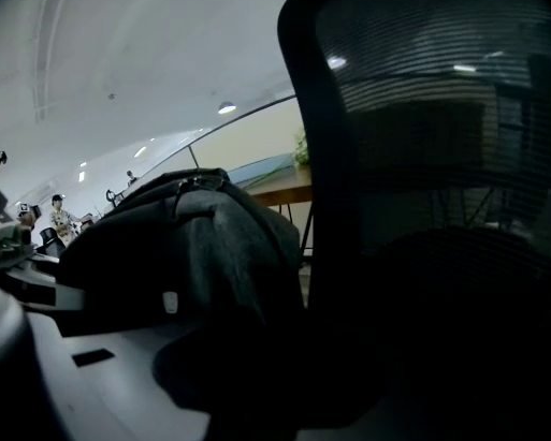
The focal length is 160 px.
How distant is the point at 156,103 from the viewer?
300.8cm

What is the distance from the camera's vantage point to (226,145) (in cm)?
91.5

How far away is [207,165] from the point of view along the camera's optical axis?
104.3 centimetres

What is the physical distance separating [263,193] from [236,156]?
77.3cm

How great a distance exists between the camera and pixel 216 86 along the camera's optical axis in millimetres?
3809

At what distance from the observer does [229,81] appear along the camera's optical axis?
3861 millimetres

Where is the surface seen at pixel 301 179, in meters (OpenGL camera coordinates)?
(0.046, 0.073, -0.283)

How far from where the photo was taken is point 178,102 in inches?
136.24

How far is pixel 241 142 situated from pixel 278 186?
2.413ft

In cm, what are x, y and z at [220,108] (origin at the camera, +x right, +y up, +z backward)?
(-153.0, 315.4, -391.8)

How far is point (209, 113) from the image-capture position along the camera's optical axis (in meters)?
4.46

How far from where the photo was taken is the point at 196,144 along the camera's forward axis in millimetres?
980

